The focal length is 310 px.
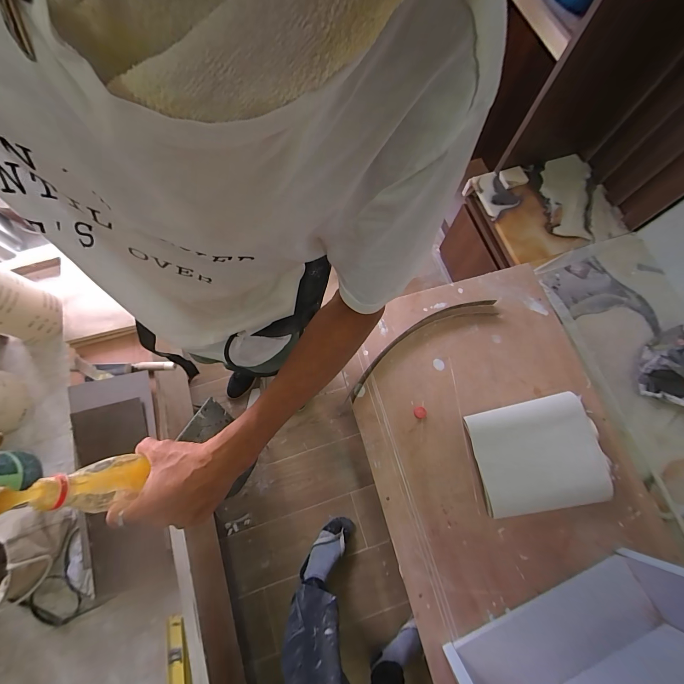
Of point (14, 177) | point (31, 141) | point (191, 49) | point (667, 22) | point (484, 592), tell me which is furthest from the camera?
point (667, 22)

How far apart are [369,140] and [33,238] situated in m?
2.17

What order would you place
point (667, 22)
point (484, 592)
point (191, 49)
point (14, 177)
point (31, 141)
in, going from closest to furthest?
1. point (191, 49)
2. point (31, 141)
3. point (14, 177)
4. point (484, 592)
5. point (667, 22)

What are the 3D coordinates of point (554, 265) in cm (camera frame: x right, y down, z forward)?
(68.3, -24.4, 98.3)

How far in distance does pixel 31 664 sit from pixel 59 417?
0.62 m

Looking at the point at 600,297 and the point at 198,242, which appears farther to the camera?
the point at 600,297

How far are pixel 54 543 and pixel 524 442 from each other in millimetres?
1340

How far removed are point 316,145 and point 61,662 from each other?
1294 mm

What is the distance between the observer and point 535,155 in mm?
1129

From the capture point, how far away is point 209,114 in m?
0.13

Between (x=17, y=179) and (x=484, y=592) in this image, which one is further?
(x=484, y=592)

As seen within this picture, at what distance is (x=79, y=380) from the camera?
909mm

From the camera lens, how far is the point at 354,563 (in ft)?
3.94

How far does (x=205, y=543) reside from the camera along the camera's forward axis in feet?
2.96

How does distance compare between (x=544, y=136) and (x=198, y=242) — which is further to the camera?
(x=544, y=136)

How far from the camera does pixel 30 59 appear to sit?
0.13m

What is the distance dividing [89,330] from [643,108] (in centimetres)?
182.4

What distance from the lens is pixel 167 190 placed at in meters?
0.17

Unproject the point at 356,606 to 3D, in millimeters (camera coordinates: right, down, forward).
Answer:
(55, 1009, 1170)

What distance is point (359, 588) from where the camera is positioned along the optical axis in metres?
1.18

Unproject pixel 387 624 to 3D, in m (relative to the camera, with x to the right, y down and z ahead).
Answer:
(0.172, 1.063, 1.154)

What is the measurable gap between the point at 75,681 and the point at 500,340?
1384mm

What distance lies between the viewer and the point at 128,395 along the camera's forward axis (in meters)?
0.89
